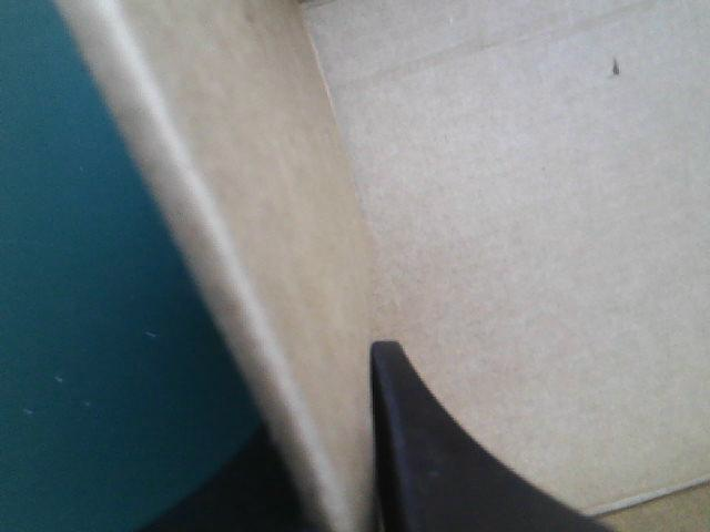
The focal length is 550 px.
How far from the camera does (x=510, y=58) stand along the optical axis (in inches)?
6.22

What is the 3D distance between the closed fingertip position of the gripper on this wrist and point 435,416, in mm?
37

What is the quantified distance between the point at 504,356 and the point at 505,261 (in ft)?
0.101

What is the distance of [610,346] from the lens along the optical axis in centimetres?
17.6

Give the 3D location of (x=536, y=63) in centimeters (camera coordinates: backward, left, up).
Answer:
(-15.8, -5.3, 5.0)

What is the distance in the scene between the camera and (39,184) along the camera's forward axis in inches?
6.01

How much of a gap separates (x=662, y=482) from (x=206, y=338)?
0.157 metres

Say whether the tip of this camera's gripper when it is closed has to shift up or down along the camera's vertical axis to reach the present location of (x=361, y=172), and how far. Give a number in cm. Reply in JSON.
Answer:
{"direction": "up", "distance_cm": 5.1}

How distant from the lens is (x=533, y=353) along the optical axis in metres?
0.176

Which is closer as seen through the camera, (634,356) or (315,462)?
(315,462)

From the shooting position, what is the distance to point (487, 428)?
178mm

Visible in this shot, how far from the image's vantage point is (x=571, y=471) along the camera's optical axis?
0.597 ft

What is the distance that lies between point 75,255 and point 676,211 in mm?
177

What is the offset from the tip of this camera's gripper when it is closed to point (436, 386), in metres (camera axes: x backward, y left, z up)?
(-0.054, -0.026, -0.015)

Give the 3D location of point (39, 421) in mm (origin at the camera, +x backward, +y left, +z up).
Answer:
(-164, 92, -54)

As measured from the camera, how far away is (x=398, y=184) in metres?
0.164

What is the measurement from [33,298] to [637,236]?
0.587 ft

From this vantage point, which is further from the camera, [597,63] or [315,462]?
[597,63]

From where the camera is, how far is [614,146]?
0.164 m

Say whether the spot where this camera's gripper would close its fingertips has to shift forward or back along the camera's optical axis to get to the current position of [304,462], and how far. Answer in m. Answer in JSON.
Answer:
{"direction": "back", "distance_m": 0.051}

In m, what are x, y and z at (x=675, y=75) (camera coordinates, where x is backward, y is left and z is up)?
(-0.159, -0.093, 0.047)

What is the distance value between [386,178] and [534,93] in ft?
0.161

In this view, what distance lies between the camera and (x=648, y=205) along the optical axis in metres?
0.167

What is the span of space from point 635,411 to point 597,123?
9.4 cm
